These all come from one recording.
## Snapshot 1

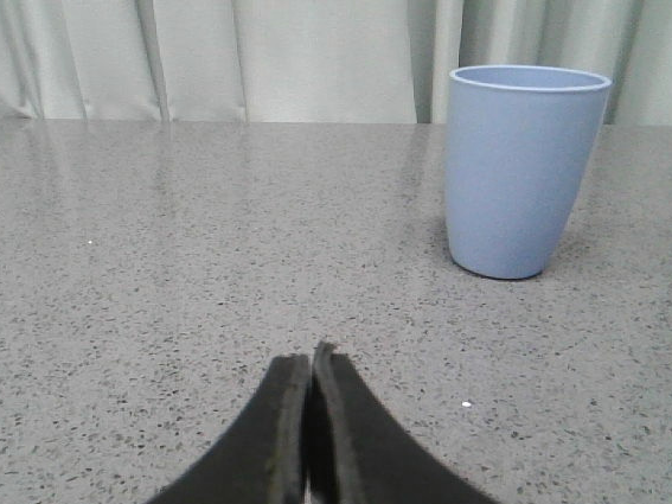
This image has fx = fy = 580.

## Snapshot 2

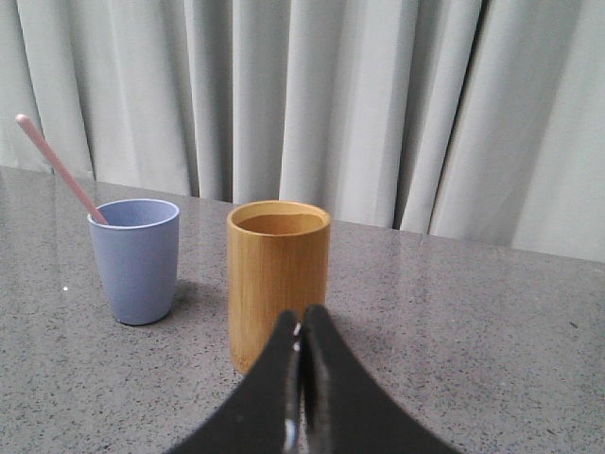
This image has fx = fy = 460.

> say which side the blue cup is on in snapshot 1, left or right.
Right.
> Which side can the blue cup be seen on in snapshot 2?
Left.
